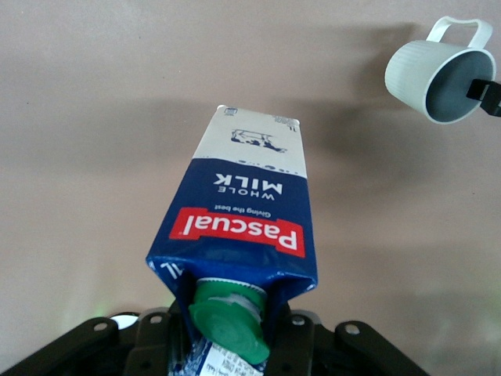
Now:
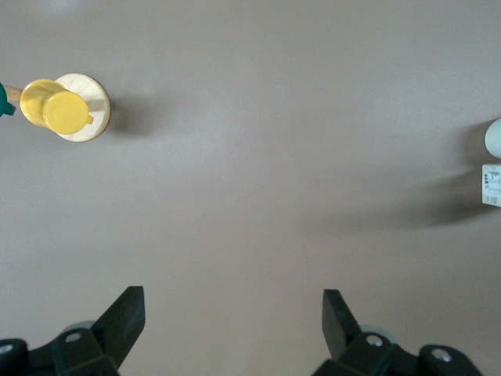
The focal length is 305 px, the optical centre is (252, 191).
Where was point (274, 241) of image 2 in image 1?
[121, 147]
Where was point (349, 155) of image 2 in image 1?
[215, 47]
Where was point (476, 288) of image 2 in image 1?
[338, 219]
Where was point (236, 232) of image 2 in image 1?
[73, 130]
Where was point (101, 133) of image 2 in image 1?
out of view
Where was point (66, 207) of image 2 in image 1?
out of view
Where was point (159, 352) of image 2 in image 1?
[1, 253]
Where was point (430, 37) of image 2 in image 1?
out of view
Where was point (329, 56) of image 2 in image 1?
out of view
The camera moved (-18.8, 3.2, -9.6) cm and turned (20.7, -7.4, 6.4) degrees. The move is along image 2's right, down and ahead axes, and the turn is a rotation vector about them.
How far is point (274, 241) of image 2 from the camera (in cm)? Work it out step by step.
Same point in image 1: (121, 147)
Lens distortion: small
Corrected for the turn = (121, 147) rotated by (-20.7, 7.4, -6.4) degrees = (166, 271)
Disparity in x = 166 - 274 = -108 px
Pixels from centre = 166 - 252 = -86 px
Depth = (focal length * move right - pixels from centre * move ahead) / disparity = (305 * (-18.8) - (-86) * (-9.6)) / (-108) = (-5734 - 825.6) / (-108) = -6559.6 / (-108) = 60.7 cm
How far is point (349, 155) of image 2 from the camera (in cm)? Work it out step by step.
Same point in image 1: (215, 47)
Lens distortion: small
Corrected for the turn = (215, 47) rotated by (-20.7, 7.4, -6.4) degrees = (248, 170)
Disparity in x = 248 - 349 = -101 px
Pixels from centre = 248 - 252 = -4 px
Depth = (focal length * move right - pixels from centre * move ahead) / disparity = (305 * (-18.8) - (-4) * (-9.6)) / (-101) = (-5734 - 38.4) / (-101) = -5772.4 / (-101) = 57.2 cm
